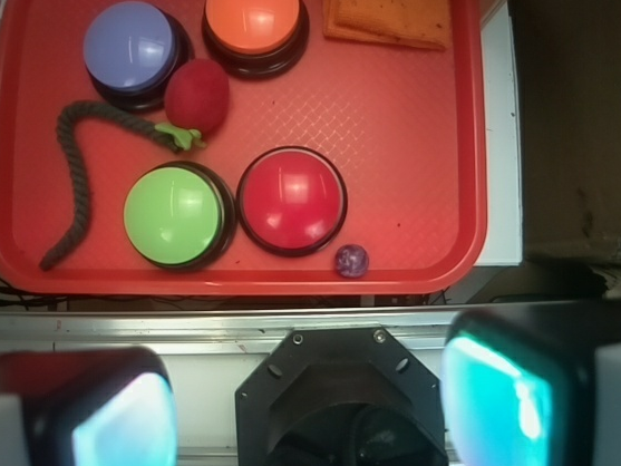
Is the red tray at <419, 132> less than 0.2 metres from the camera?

nope

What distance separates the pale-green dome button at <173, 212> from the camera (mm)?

I'd say 262 millimetres.

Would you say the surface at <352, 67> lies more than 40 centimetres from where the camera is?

nope

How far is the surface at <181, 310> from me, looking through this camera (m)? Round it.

About 0.29 metres.

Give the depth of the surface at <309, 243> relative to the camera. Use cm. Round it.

About 28 centimetres.

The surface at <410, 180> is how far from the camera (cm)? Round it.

The surface at <410, 180> sits about 30 centimetres away.

